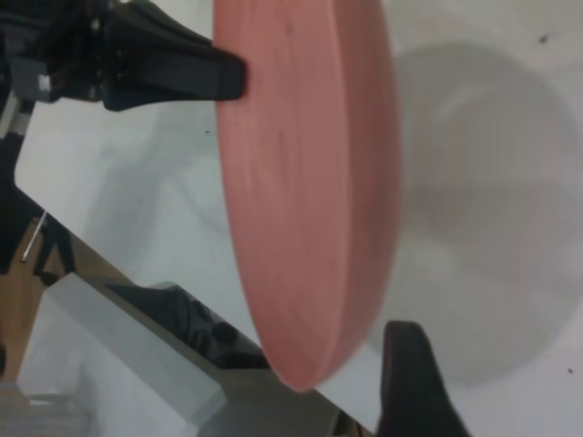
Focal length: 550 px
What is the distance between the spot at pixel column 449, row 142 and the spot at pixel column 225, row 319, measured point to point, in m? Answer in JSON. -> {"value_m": 0.219}
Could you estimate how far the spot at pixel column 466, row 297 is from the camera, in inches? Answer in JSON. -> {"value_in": 12.2}
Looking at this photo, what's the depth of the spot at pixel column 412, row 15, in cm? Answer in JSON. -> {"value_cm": 37.6}
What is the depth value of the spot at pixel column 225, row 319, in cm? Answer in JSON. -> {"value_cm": 44.0}
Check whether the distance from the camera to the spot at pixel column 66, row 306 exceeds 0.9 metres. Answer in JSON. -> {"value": true}
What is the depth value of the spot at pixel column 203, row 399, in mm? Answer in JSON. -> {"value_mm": 1025}
